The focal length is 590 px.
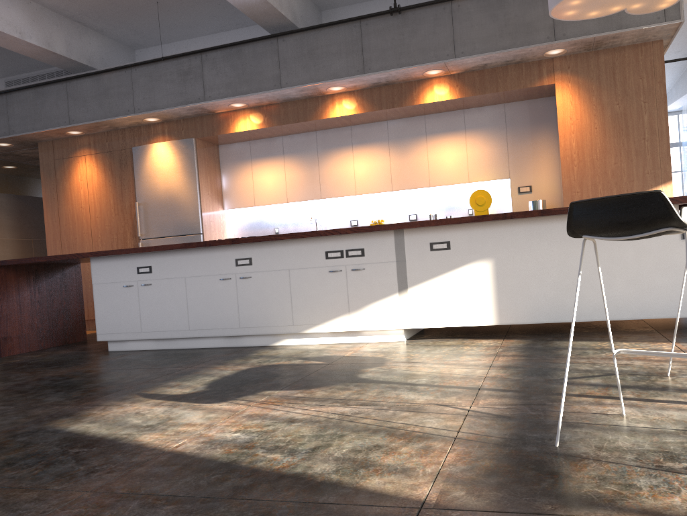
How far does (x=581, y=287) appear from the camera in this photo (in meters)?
4.43

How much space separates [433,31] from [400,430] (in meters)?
5.07

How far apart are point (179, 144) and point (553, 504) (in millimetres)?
7190

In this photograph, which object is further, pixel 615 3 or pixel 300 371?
pixel 615 3

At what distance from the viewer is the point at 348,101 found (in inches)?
280

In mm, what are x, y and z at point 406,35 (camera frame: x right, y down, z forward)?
(399, -2525, 6373)

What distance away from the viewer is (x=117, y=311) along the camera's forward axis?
564 cm

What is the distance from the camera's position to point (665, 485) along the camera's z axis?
5.38 ft

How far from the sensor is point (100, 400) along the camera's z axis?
3394mm

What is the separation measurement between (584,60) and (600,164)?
1119 mm

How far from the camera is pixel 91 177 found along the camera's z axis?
8214 mm

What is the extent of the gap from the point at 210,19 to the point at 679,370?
7.04m

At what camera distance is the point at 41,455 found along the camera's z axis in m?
2.38

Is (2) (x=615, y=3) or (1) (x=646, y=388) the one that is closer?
(1) (x=646, y=388)

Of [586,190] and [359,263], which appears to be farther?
[586,190]

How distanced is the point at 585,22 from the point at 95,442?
5652 mm

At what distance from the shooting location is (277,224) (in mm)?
8283

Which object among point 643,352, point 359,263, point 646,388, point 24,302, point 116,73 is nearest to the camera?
point 643,352

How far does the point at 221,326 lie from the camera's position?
5.32 m

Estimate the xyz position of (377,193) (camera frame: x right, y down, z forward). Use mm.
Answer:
(110, -997, 7689)

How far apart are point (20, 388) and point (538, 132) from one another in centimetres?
581

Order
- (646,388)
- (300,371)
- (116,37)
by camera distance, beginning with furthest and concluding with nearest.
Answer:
1. (116,37)
2. (300,371)
3. (646,388)

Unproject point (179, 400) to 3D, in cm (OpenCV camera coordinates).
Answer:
(-103, 70, 323)
